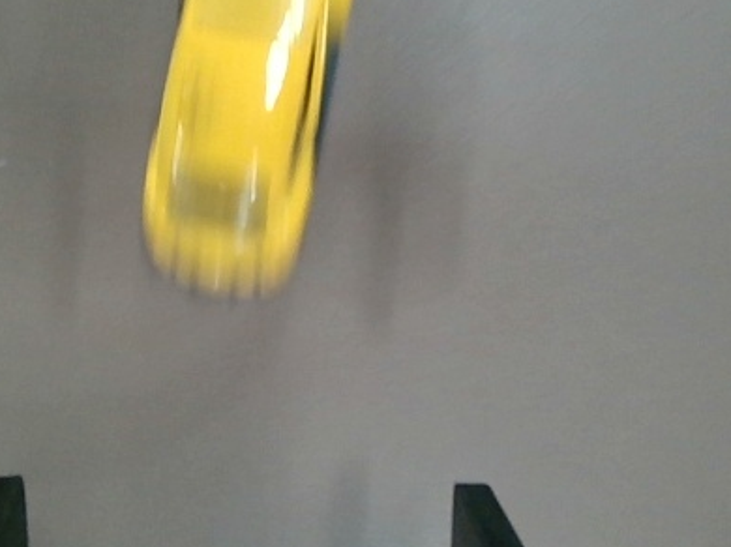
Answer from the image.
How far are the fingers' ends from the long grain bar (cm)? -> No long grain bar in view
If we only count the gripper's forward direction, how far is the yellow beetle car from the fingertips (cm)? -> About 0.5cm
